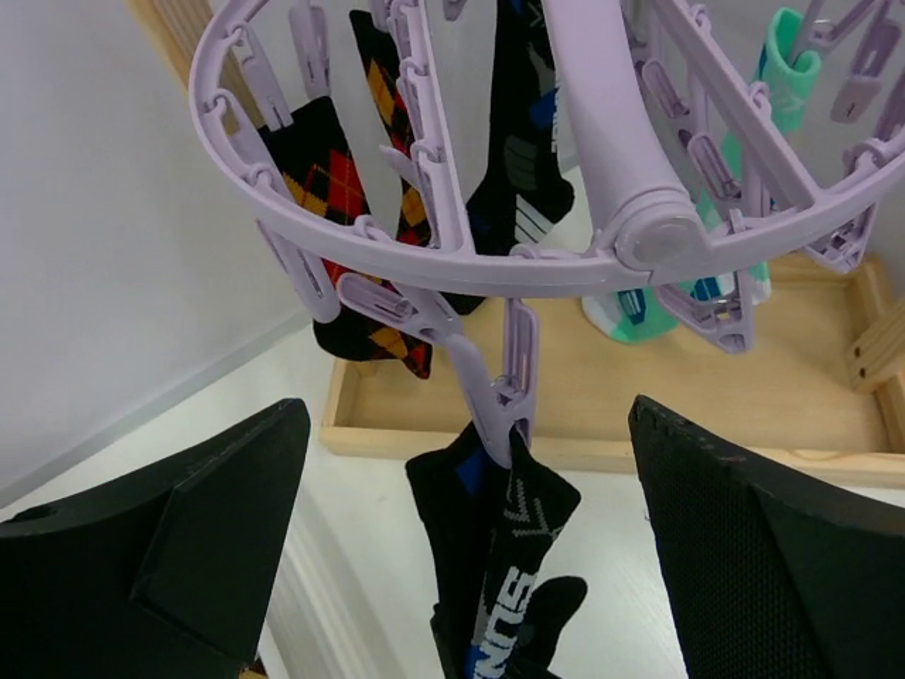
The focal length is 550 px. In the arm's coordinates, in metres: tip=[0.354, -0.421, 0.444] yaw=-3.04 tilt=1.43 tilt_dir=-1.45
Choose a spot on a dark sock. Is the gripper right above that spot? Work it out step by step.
Dark sock: at (542, 501)
Going straight down, the gripper lands at: (488, 489)
Gap right in the image ≈ 0.019 m
Gap up in the image ≈ -0.008 m
Image right, in the arm's axes = (cos(yaw), sin(yaw)) = (cos(-3.04), sin(-3.04)) = (-0.995, -0.101)
Image up, in the arm's axes = (-sin(yaw), cos(yaw)) = (0.101, -0.995)
Move = gap right × image right + gap up × image up = 0.019 × (-0.995, -0.101) + (-0.008) × (0.101, -0.995) = (-0.020, 0.006) m
Target = tip + move = (0.354, -0.421) + (-0.020, 0.006) = (0.334, -0.415) m
Distance to move = √((-0.020)² + 0.006²) = 0.021 m
Lined up (within 0.02 m)? 0.021 ≥ 0.02, so no
